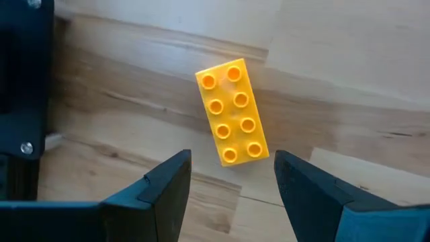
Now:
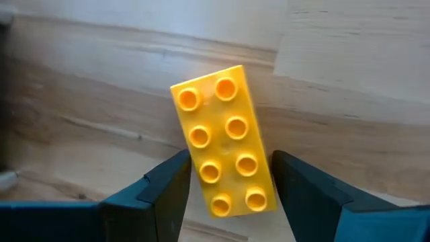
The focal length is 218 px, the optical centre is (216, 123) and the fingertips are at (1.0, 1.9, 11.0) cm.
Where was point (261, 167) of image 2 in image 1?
[257, 127]
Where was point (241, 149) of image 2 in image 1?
[244, 114]
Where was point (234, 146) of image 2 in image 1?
[239, 113]
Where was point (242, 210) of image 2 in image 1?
[244, 158]
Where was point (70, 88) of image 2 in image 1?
[113, 70]
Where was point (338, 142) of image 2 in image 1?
[307, 115]
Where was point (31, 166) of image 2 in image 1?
[74, 130]
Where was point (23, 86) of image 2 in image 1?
[76, 67]
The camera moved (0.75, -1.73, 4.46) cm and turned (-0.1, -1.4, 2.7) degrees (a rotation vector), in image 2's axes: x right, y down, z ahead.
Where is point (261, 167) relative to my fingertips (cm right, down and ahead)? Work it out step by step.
Match in image 1: (257, 127)
Lens distortion: small
Without the rotation = (257, 127) rotated by (0.1, 1.4, -2.7) degrees = (263, 125)
Shift in y = 125 - 167 = -42 px
Pixels from centre = 125 - 123 = 2 px
Depth = (focal length * move down - pixels from centre * move ahead) / shift = (218 * (-1.73) - 2 * 4.46) / (-42) = (-377.14 - 8.92) / (-42) = -386.06 / (-42) = 9.2 cm
Right of the camera = (x - centre x) * depth / focal length = (261 - 216) * 9.2 / 218 = 1.9 cm
Down from the camera = (y - centre y) * depth / focal length = (167 - 123) * 9.2 / 218 = 1.9 cm
From the fingertips = (right, down, depth) - fingertips = (1.9, 1.9, 9.2) - (1.0, 1.9, 11.0) = (0.9, 0.0, -1.8) cm
Between the fingers? yes
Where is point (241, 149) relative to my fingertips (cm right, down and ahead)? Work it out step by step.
Match in image 1: (244, 114)
Lens distortion: small
Without the rotation = (244, 114) rotated by (0.1, 1.4, -2.7) degrees = (249, 112)
Shift in y = 112 - 149 = -37 px
Pixels from centre = 112 - 123 = -11 px
Depth = (focal length * move down - pixels from centre * move ahead) / shift = (218 * (-1.73) - (-11) * 4.46) / (-37) = (-377.14 - (-49.06)) / (-37) = -328.08 / (-37) = 8.9 cm
Right of the camera = (x - centre x) * depth / focal length = (241 - 216) * 8.9 / 218 = 1.0 cm
Down from the camera = (y - centre y) * depth / focal length = (149 - 123) * 8.9 / 218 = 1.1 cm
From the fingertips = (right, down, depth) - fingertips = (1.0, 1.1, 8.9) - (1.0, 1.9, 11.0) = (0.0, -0.8, -2.1) cm
Between the fingers? maybe
